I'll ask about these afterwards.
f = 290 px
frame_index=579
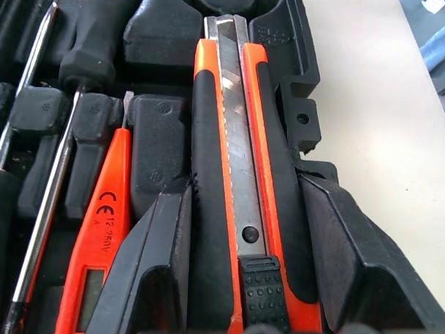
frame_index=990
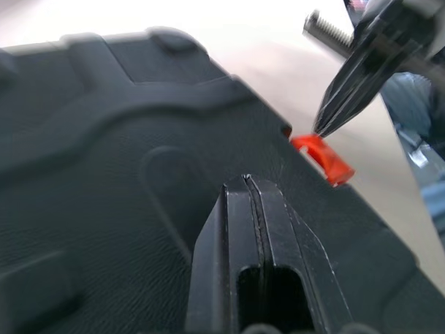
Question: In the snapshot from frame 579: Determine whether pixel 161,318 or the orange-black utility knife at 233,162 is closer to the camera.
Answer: pixel 161,318

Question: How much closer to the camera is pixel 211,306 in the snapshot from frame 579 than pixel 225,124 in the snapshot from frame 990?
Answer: 5.6 cm

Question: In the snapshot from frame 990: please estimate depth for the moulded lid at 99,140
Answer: 10.3 cm

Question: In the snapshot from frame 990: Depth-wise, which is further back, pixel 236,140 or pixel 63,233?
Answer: pixel 236,140

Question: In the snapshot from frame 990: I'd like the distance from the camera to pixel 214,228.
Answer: 6.6 cm

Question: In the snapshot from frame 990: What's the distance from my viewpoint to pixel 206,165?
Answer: 11.0 cm

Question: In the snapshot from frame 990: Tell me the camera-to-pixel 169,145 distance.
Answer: 11.1 cm

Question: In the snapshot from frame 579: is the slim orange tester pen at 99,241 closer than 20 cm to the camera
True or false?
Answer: true

